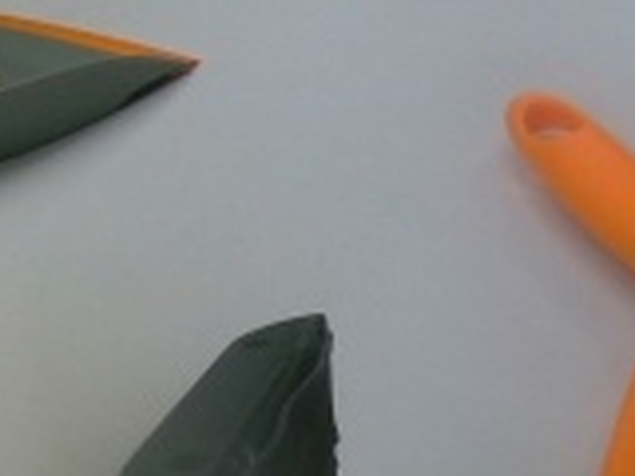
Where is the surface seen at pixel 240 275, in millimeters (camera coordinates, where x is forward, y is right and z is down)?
(256, -21, 11)

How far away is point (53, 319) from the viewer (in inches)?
10.57

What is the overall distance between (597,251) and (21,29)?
1.010 ft

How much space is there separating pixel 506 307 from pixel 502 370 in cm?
2.2

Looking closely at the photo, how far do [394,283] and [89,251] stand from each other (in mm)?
109

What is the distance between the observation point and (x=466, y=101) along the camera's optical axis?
0.977 ft

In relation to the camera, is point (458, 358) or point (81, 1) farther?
point (81, 1)

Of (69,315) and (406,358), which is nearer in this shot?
(406,358)

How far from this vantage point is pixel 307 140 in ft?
1.01

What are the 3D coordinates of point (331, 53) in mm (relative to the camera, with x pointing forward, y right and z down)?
(360, 8, -73)

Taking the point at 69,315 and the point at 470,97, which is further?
the point at 470,97

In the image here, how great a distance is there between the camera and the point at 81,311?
266 millimetres

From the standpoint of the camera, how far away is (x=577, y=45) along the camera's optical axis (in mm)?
308

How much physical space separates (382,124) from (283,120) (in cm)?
4.2

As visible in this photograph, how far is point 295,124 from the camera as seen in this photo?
1.049 feet

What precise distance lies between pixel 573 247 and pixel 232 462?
16.5cm

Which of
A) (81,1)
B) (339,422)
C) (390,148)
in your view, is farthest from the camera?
(81,1)

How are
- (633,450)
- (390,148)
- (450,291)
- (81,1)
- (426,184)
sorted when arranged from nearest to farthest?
(633,450), (450,291), (426,184), (390,148), (81,1)

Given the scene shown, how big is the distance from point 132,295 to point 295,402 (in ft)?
0.61

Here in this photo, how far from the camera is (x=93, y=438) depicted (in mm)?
221

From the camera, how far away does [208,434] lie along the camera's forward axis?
78 millimetres

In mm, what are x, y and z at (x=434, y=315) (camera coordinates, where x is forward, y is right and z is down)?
(216, 30, 19)

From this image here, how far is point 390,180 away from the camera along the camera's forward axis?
272 mm
